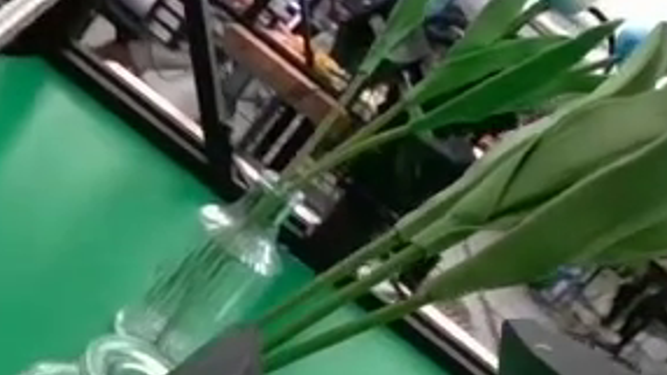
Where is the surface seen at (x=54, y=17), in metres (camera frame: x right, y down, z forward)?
(-0.305, -0.185, 0.822)

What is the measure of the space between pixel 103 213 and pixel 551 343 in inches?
21.01

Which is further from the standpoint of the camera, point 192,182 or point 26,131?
point 192,182

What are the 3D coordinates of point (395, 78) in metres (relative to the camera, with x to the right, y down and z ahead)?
(0.049, -0.088, 0.626)

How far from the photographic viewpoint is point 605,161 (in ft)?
0.675

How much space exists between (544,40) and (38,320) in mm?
316

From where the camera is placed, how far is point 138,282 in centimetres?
52.3

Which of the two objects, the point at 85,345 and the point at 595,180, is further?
the point at 85,345

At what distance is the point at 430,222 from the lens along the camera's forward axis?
0.250 meters

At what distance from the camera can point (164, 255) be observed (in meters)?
0.596

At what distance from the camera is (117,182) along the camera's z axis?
66.0cm

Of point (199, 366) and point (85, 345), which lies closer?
point (199, 366)

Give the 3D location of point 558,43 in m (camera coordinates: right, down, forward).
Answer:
(0.117, -0.075, 0.407)

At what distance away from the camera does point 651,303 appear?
6197mm

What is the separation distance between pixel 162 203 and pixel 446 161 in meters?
0.269

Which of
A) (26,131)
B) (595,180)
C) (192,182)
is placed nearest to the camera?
(595,180)

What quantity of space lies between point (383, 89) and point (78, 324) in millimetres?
313

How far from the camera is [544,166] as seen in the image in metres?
0.215

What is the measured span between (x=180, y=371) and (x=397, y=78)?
0.556 metres

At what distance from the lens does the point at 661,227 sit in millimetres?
203

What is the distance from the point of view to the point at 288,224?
0.789 meters

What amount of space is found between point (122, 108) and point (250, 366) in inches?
30.56

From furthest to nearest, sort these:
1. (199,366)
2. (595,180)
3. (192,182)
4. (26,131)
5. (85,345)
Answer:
(192,182), (26,131), (85,345), (595,180), (199,366)
